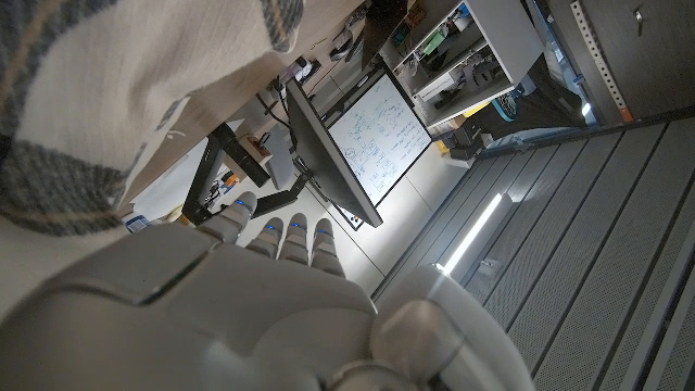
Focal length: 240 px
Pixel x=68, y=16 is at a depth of nine centimetres.
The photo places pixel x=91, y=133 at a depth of twelve centimetres.
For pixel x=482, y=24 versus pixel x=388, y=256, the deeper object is pixel x=388, y=256.
